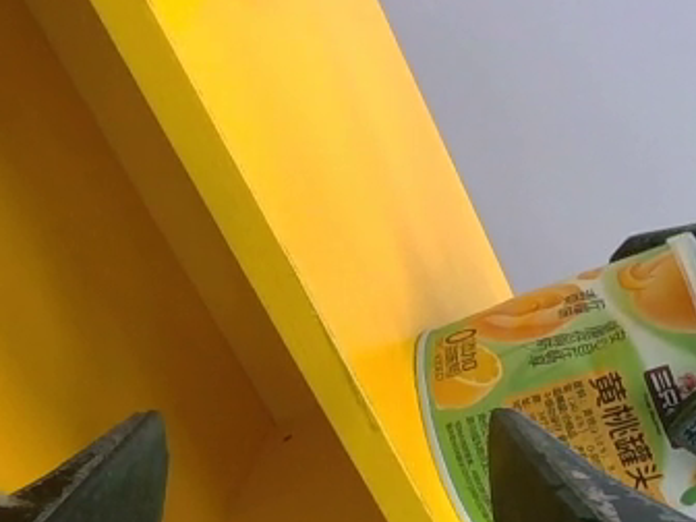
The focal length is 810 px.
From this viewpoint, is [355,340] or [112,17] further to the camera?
[355,340]

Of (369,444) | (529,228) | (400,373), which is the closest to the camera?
(369,444)

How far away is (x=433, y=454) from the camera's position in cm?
22.6

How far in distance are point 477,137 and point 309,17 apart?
55.2cm

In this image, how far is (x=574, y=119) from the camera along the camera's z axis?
775 mm

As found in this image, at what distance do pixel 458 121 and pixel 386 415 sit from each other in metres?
0.635

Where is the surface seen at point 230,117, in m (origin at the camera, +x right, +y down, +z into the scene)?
(-0.027, -0.032, 0.186)

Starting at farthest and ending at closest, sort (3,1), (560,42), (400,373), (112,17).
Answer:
(560,42) → (3,1) → (400,373) → (112,17)

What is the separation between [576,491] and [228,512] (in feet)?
1.066

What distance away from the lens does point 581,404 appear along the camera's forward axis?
214 mm

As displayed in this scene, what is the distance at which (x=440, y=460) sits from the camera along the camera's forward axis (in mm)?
226

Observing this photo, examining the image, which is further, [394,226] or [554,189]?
[554,189]

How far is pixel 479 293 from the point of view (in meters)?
0.356

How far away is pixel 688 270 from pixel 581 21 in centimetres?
58.8

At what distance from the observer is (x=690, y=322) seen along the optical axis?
20.6cm

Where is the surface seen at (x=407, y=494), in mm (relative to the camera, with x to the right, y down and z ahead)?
(15, 60, 205)

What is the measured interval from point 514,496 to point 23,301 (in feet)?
0.850

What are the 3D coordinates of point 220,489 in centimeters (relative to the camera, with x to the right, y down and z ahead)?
(-6.4, 11.5, 39.8)

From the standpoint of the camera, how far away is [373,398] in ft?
0.661

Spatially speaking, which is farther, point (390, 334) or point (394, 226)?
point (394, 226)

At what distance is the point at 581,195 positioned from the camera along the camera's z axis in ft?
2.607

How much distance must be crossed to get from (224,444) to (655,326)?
263mm

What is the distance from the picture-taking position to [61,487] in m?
0.101
